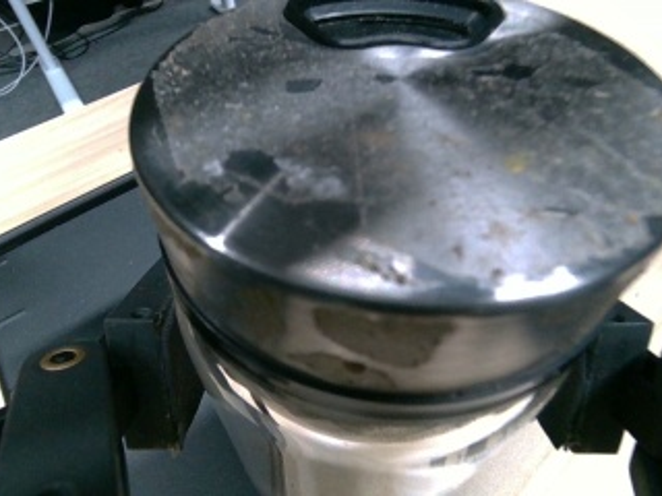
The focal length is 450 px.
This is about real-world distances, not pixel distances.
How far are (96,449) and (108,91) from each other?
179.1cm

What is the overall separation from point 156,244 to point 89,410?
0.184 m

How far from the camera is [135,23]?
1896 mm

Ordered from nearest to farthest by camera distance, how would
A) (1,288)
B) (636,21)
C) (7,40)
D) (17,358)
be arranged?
(17,358)
(1,288)
(636,21)
(7,40)

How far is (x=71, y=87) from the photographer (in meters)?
1.543

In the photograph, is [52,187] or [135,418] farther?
[52,187]

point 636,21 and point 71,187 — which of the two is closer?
point 71,187

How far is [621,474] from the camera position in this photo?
0.544ft

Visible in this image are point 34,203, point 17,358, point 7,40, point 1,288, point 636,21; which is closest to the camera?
point 17,358

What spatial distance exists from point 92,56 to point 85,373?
2049mm

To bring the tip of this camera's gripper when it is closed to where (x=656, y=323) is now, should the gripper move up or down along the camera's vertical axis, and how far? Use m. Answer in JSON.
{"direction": "down", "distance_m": 0.026}

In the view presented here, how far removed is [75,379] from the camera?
60 millimetres

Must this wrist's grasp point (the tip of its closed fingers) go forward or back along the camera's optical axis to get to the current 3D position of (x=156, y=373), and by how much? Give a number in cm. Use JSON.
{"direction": "back", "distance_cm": 4.4}

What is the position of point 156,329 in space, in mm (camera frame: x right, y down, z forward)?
(-27, 13, 69)

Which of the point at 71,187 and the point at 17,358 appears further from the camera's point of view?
the point at 71,187

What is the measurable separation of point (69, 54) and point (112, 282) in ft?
6.464

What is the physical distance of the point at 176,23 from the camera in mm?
1882

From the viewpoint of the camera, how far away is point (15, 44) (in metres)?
1.702

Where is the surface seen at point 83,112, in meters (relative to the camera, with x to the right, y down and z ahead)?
(-0.191, -0.105, 0.339)

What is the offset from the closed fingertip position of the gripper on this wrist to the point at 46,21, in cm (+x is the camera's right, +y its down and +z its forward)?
(-104.6, -83.7, 147.9)

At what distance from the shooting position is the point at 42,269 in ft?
0.725

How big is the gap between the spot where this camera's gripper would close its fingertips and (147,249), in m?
0.150

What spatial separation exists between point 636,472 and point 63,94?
1837mm

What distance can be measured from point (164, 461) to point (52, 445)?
12.9 centimetres

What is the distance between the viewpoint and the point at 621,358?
0.235 ft

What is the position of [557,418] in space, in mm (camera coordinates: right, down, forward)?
(39, 29, 78)

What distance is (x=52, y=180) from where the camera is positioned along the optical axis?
0.947 ft
